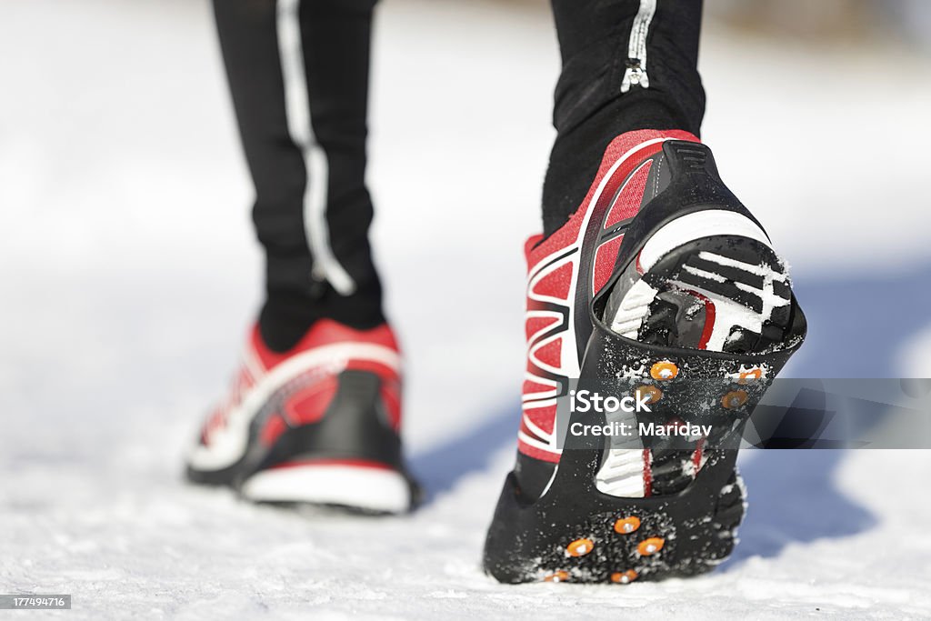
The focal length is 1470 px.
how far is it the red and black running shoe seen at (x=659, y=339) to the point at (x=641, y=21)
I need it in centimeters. 19.7 centimetres
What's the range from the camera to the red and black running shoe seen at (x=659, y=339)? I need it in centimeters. 77.2 centimetres
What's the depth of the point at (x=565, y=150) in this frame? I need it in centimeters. 86.9 centimetres
